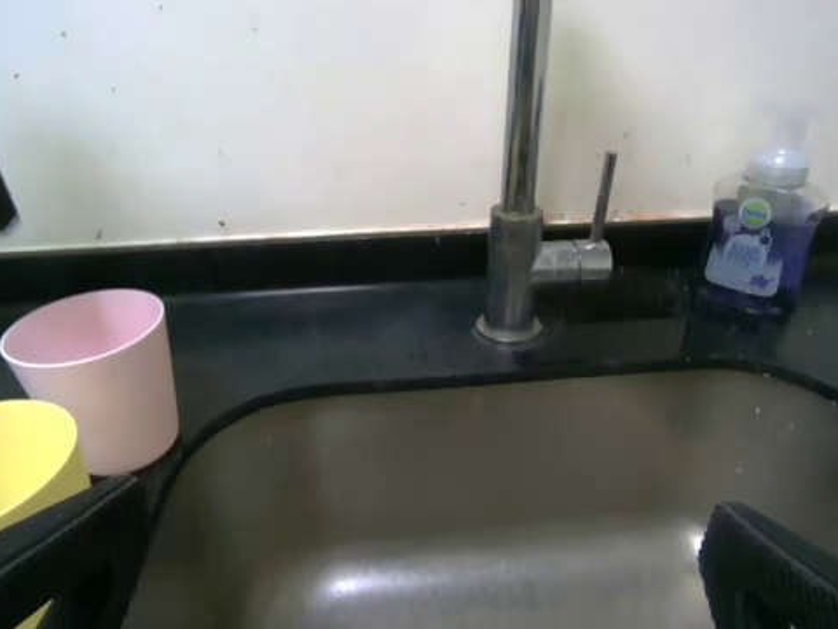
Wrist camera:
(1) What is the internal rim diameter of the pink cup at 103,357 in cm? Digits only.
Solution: 6.6
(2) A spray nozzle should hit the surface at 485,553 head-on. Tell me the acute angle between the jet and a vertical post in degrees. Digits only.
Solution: 32
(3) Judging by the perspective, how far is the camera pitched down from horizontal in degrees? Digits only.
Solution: 30
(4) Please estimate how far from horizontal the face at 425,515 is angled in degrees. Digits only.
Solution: 79
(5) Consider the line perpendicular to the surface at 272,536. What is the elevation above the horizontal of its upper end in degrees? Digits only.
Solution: 9
